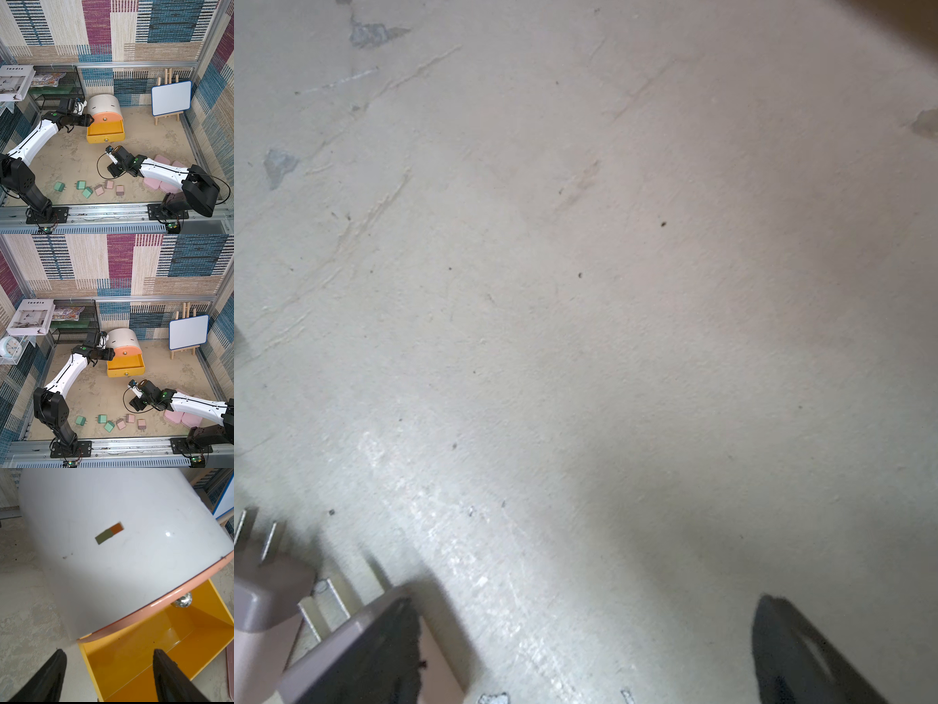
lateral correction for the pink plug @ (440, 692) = Left
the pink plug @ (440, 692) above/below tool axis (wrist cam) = 7.5 cm down
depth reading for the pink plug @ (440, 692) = 15.7 cm
